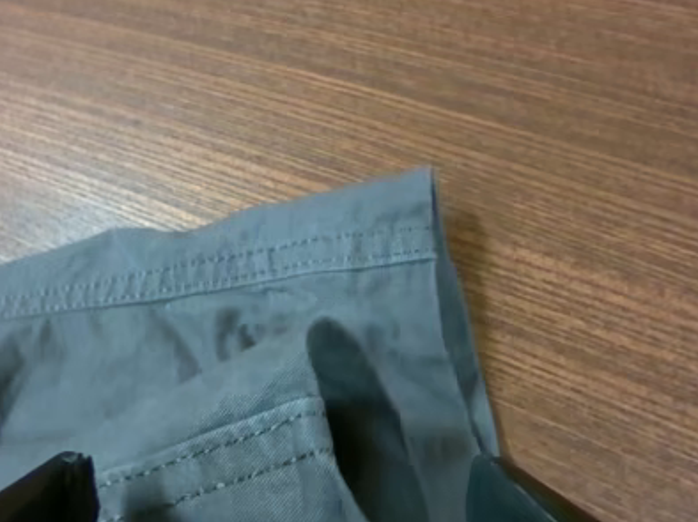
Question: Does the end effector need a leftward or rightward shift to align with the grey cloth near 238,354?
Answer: left

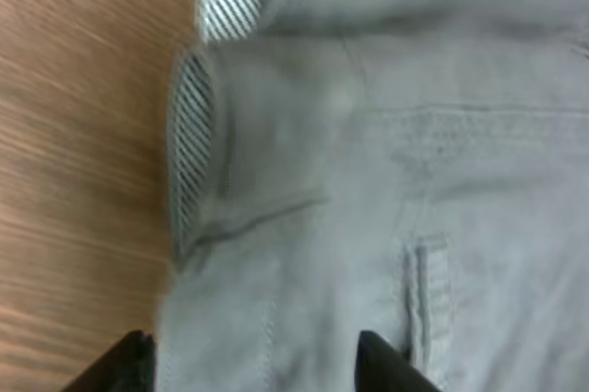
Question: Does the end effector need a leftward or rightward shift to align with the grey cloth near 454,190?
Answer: right

